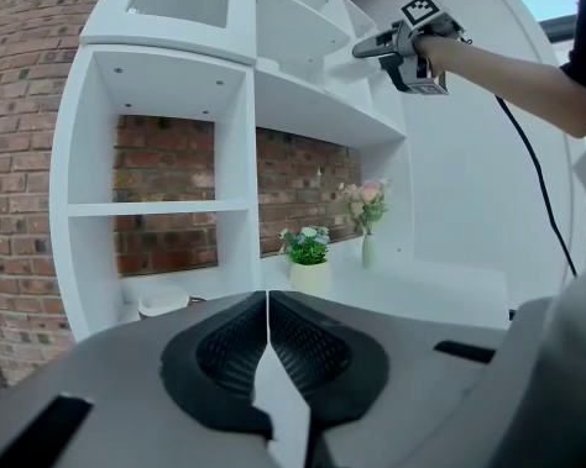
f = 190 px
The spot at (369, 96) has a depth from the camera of 48.0 centimeters.
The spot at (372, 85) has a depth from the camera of 67.2 centimeters.
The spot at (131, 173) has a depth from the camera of 37.5 centimeters.
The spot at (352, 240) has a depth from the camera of 84.3 centimeters.
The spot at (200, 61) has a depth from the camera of 19.2 centimeters.
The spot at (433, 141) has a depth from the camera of 59.6 centimeters.
